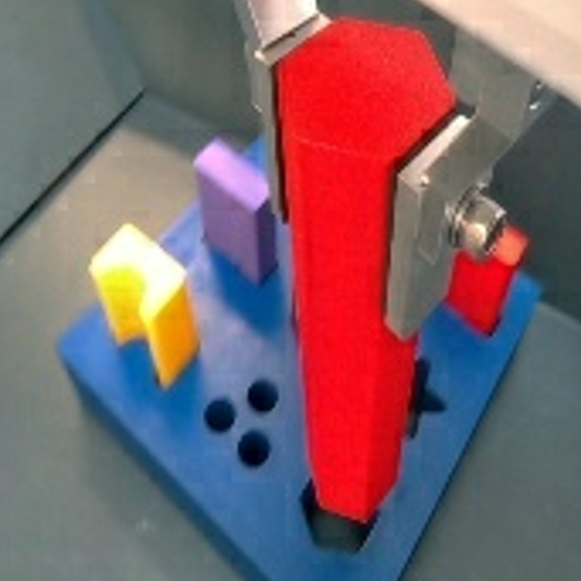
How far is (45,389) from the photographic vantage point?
38.2 centimetres

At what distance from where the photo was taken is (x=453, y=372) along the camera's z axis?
0.32 m

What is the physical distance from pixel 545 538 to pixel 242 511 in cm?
19.5

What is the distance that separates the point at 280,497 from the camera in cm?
28.6

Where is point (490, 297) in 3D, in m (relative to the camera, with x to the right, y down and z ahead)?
(0.124, 0.003, 0.320)

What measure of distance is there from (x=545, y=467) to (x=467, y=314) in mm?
98

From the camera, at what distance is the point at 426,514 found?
0.918 ft

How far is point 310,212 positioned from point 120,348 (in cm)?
24.1

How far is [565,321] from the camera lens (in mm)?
404

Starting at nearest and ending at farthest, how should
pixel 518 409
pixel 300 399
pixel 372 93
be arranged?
1. pixel 372 93
2. pixel 300 399
3. pixel 518 409

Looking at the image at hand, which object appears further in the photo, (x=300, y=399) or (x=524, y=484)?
(x=524, y=484)

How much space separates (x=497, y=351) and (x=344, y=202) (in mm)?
249

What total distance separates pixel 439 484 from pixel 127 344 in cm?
19.9

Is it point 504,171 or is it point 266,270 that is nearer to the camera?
point 266,270

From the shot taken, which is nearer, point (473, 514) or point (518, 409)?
point (473, 514)

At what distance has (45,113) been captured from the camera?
0.48m

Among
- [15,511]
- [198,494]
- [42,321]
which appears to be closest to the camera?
[198,494]

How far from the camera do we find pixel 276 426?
308 millimetres

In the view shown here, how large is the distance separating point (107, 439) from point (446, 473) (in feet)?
0.73

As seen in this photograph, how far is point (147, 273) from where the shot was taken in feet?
0.98

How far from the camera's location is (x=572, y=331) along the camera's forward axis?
15.75 inches

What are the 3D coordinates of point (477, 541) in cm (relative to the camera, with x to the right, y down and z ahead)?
(11.9, 12.0, 32.1)

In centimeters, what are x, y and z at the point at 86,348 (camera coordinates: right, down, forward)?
(-12.6, 2.7, 33.6)
